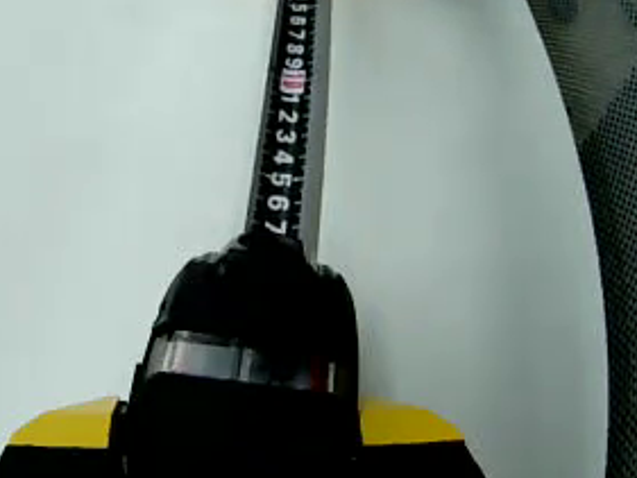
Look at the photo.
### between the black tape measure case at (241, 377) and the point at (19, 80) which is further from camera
The point at (19, 80).

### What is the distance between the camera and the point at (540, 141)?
22.0 centimetres.

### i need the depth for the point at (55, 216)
18.2 centimetres.

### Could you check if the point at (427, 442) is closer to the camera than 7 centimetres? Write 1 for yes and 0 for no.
0

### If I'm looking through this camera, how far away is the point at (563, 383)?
17.3 centimetres.

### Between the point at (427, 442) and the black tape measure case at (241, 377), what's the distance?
4.2 centimetres.

